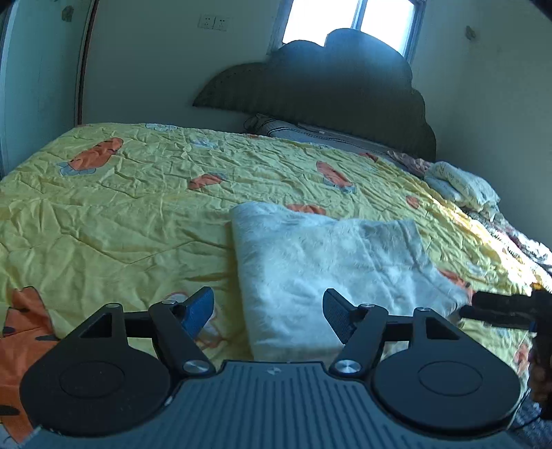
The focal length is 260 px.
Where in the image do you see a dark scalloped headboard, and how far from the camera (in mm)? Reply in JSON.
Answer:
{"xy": [331, 86], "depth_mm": 1449}

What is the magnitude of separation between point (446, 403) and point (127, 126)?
2.816 feet

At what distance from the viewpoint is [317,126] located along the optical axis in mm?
1608

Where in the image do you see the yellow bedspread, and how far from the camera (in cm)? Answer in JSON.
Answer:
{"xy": [137, 207], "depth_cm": 33.1}

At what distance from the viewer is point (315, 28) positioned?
4.191 feet

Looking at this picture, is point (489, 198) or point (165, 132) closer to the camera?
point (165, 132)

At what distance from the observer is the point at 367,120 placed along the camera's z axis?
165.2 cm

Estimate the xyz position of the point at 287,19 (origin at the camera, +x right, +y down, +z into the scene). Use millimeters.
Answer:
(97, -1310, 1184)

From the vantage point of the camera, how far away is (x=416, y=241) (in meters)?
0.347

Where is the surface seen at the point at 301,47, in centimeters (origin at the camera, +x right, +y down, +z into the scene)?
(17.5, -111.6, 126.6)

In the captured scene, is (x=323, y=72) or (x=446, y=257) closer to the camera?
(x=446, y=257)

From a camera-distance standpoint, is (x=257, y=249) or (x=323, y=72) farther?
(x=323, y=72)

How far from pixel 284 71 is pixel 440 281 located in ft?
4.852

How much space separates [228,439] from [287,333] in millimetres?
150

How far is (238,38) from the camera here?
117.9 cm

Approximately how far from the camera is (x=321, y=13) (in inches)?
47.96

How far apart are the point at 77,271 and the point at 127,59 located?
1465 mm

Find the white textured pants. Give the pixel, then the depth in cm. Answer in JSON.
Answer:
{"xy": [331, 263], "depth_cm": 29.3}

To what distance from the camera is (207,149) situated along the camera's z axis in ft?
1.979

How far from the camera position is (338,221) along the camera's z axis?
0.350m
